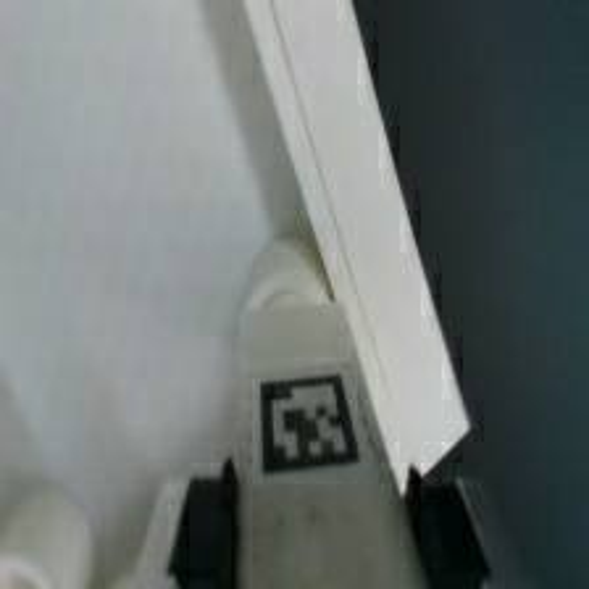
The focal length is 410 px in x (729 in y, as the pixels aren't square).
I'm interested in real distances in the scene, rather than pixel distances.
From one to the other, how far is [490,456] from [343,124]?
11.0 cm

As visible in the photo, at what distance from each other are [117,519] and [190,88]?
0.107 m

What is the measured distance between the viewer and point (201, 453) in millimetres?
174

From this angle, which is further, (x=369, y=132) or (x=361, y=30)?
(x=361, y=30)

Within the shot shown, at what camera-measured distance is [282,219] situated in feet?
0.522

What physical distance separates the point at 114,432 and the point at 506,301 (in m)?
0.163

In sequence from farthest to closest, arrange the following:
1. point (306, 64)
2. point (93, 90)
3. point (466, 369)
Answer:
point (466, 369), point (93, 90), point (306, 64)

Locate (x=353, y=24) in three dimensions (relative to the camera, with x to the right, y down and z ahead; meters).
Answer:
(0.016, -0.044, 0.124)

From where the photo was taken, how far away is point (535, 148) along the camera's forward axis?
15.9cm

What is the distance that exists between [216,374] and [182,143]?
53mm

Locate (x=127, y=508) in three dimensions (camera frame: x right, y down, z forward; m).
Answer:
(-0.073, 0.052, 0.178)

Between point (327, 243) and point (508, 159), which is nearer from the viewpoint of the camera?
point (327, 243)

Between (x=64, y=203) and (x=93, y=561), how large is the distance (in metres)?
0.087

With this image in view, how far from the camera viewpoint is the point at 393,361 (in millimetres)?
141

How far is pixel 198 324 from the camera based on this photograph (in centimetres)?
16.5

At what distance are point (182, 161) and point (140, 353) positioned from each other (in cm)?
4.7

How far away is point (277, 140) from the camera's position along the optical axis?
0.154 meters

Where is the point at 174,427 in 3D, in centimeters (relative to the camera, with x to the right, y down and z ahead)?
(-5.1, 3.2, 17.2)

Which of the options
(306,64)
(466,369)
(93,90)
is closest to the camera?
(306,64)

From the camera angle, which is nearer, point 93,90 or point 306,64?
point 306,64

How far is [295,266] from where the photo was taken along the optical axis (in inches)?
5.61

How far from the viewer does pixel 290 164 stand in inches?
6.13

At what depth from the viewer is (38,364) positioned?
0.166 metres
